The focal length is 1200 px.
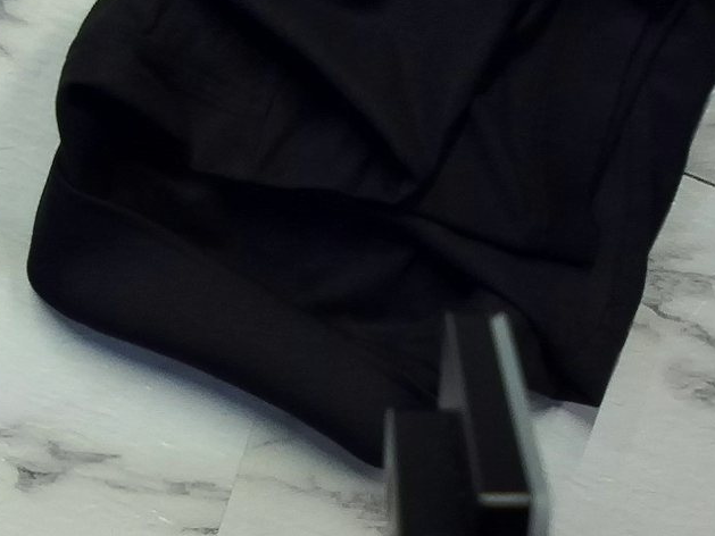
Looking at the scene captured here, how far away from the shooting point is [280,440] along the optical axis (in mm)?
486

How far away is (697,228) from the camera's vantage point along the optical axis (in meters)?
0.532

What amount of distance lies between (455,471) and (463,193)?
14.14 inches

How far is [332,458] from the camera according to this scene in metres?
0.492

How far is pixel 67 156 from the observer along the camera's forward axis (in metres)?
0.426

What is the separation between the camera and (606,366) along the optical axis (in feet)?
1.659

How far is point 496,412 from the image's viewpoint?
119mm

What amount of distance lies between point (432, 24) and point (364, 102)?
4.2 centimetres

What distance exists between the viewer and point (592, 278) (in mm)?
498

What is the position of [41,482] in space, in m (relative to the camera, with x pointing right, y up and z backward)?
(-0.123, -0.084, -0.461)

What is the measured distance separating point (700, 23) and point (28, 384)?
31.0 cm

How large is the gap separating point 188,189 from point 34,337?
0.082 m

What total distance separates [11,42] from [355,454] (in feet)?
0.689

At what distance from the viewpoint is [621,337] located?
0.508m

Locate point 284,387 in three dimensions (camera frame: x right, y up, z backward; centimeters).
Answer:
(-2.8, -4.7, -46.3)

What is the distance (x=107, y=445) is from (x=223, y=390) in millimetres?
50

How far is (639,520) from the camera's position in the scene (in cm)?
53.4

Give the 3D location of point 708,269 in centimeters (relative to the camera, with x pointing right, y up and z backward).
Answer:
(15.6, -0.1, -53.5)
